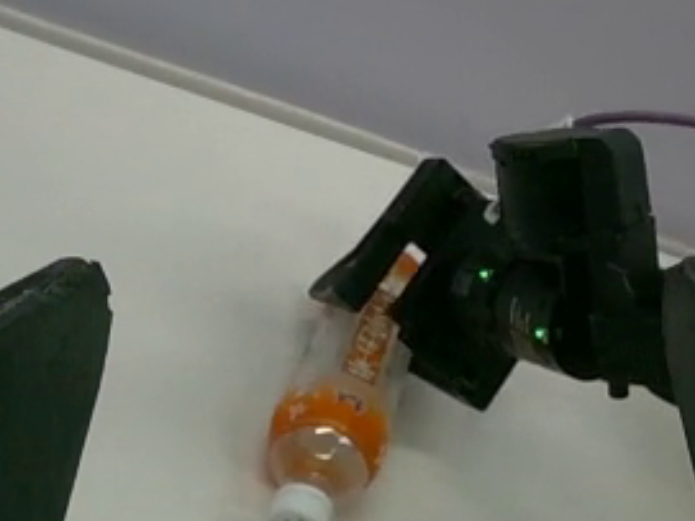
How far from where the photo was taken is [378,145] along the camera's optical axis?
861mm

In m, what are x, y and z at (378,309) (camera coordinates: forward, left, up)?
(0.593, -0.019, -0.028)

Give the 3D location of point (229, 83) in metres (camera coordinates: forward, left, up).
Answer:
(0.822, 0.096, 0.145)

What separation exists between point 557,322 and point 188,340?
0.763ft

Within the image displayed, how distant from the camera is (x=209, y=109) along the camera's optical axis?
2.567 feet

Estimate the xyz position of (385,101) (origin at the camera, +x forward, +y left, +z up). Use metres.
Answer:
(0.855, -0.033, 0.137)

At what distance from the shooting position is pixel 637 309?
44.5cm

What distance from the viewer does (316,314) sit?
672 mm

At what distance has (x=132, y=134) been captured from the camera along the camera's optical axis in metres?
0.71

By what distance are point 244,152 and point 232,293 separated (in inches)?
5.97

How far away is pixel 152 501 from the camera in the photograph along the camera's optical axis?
20.53 inches

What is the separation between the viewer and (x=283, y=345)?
639mm

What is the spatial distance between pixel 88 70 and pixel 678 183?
556 millimetres

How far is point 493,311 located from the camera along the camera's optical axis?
519mm

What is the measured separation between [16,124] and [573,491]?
438 millimetres

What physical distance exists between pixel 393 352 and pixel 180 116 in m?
0.28

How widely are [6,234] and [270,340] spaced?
168 millimetres

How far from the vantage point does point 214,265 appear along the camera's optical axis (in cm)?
66.0
